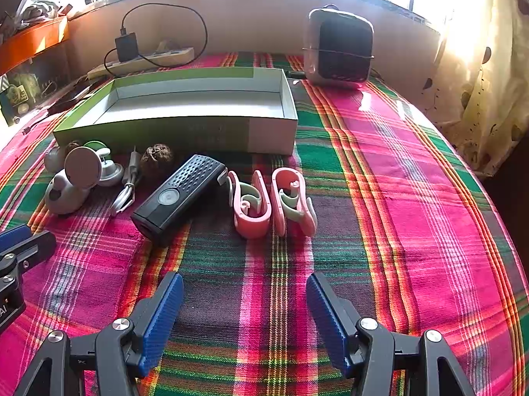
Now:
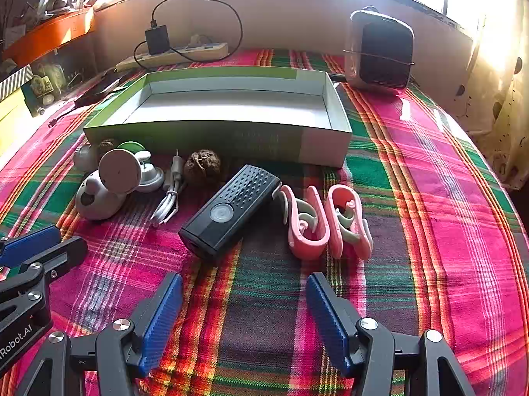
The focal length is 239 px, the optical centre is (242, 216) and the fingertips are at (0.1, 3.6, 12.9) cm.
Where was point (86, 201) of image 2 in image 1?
[54, 196]
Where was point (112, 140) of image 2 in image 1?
[78, 141]
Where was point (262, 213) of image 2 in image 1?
[209, 197]
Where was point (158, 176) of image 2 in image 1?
[118, 171]
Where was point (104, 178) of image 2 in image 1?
[69, 174]
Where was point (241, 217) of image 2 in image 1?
[186, 200]
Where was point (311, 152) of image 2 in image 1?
[256, 139]
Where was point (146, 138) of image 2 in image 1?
[108, 137]
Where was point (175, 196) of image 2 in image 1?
[132, 187]
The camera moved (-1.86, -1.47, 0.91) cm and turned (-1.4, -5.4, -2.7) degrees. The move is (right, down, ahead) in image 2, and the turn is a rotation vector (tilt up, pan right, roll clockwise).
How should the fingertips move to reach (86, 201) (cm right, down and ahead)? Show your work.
Match in image 1: (54, 196)
Lens distortion: too large to triangulate
Estimated depth ≈ 14.9 cm
Right of the camera ≈ -11.5 cm
Down from the camera ≈ -1.1 cm
From the fingertips = (right, down, depth) - fingertips = (-11.5, -1.1, 14.9) - (0.1, 3.6, 12.9) = (-11.6, -4.7, 2.0) cm
Between the fingers? no
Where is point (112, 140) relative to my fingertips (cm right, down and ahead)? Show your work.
Match in image 1: (78, 141)
Lens distortion: too large to triangulate
Estimated depth ≈ 17.7 cm
Right of the camera ≈ -11.2 cm
Down from the camera ≈ -6.6 cm
From the fingertips = (right, down, depth) - fingertips = (-11.2, -6.6, 17.7) - (0.1, 3.6, 12.9) = (-11.3, -10.2, 4.8) cm
Between the fingers? no
